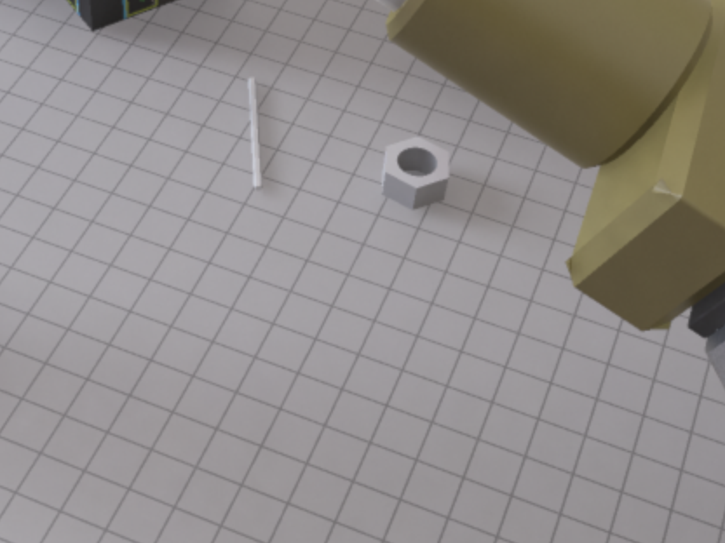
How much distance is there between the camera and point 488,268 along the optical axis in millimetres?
521

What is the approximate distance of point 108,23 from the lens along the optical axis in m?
0.593

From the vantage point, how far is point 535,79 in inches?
13.14

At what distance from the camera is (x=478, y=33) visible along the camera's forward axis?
0.330 meters

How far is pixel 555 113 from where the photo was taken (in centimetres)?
34.0

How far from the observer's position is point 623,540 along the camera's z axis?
17.67 inches

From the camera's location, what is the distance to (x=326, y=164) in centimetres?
55.0

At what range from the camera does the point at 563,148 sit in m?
0.351

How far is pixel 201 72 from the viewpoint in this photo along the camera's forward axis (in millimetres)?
580
